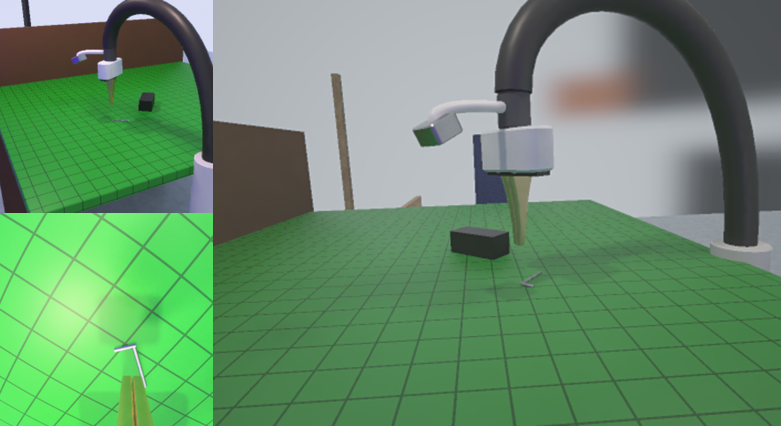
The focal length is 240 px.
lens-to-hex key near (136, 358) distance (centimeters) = 23.8
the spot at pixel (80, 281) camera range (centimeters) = 21.2
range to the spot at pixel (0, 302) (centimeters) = 22.6
